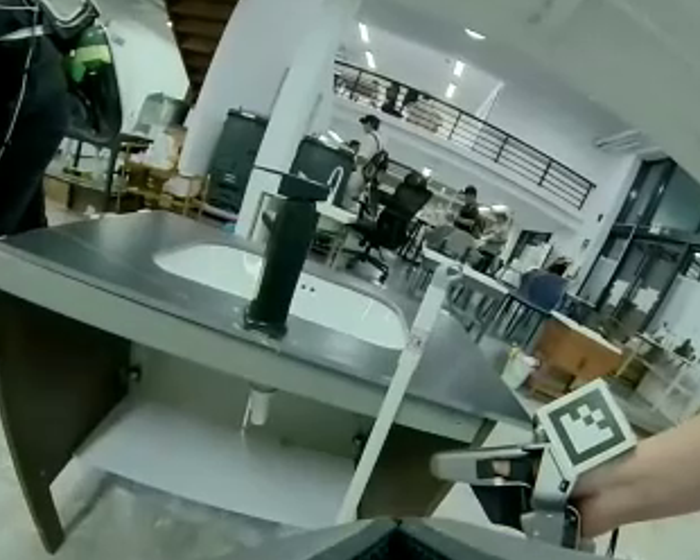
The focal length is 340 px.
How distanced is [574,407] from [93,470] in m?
1.19

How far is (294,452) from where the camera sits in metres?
0.91

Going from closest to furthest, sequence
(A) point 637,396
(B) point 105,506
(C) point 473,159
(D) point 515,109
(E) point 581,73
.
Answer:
1. (B) point 105,506
2. (E) point 581,73
3. (A) point 637,396
4. (D) point 515,109
5. (C) point 473,159

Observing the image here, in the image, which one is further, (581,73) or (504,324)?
(504,324)

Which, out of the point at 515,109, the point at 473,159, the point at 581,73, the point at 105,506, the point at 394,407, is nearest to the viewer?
the point at 394,407

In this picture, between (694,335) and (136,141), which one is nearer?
(136,141)

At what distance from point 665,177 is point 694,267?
175.7 cm

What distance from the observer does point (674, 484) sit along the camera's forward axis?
0.519ft

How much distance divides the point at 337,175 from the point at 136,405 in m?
2.37

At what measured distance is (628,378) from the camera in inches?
135.40

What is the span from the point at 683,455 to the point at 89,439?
1.09 meters

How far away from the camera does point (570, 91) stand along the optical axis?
4817mm

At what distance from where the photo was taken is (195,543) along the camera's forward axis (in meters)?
0.72

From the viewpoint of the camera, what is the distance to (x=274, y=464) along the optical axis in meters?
0.85

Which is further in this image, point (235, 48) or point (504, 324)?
point (504, 324)

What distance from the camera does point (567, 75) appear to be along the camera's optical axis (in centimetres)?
235.4

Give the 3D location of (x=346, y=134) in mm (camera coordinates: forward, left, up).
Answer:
(6529, 96, 2789)

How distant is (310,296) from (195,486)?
0.54 meters

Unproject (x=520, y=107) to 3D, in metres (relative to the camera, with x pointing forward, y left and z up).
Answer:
(5.580, -2.929, 3.224)

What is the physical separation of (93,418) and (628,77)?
3539 millimetres

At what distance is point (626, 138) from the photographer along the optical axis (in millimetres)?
4769

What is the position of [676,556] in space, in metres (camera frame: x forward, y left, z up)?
(1.025, -1.892, -1.519)

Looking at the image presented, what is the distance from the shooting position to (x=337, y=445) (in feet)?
3.10
